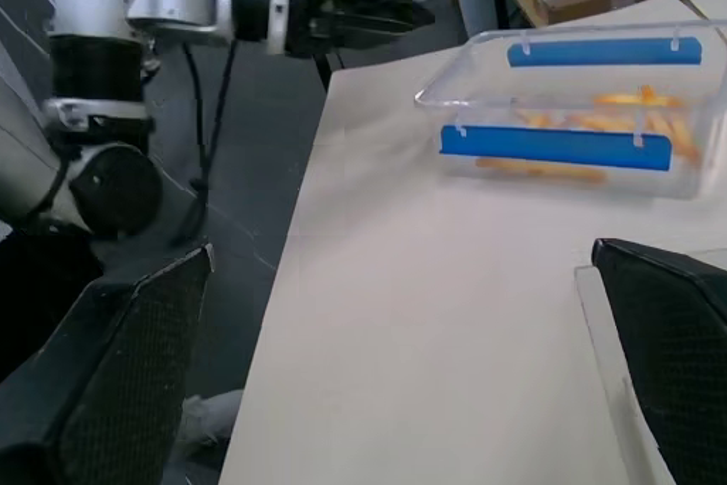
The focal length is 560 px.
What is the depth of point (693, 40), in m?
0.394
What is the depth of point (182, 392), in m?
0.085
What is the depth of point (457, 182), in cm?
41.5
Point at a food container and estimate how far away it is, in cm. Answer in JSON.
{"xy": [598, 107], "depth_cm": 33.8}
